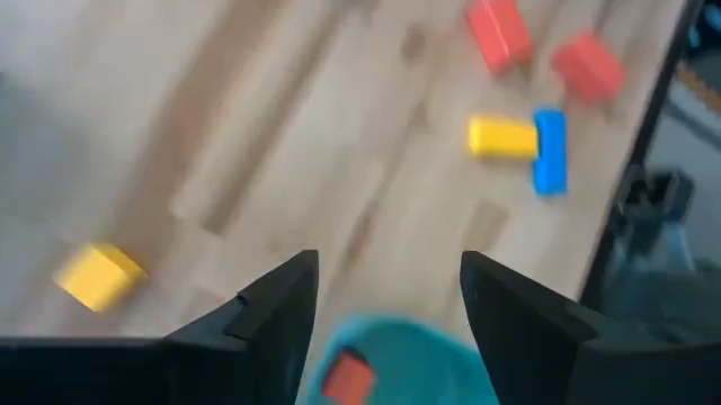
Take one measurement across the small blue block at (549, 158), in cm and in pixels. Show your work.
Actual size ≈ 8.0 cm
Endpoints: (548, 109), (550, 194)
Apparent size = √((550 - 548)² + (194 - 109)²) = 85 px
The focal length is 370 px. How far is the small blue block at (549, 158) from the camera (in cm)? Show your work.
Depth = focal length · actual size / apparent size = 370 · 8.0 / 85 = 34.8 cm
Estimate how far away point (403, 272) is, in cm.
31.8
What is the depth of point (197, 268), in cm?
27.9
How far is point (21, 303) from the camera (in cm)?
25.3
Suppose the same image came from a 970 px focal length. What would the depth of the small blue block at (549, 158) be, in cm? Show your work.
Depth = focal length · actual size / apparent size = 970 · 8.0 / 85 = 91.3 cm
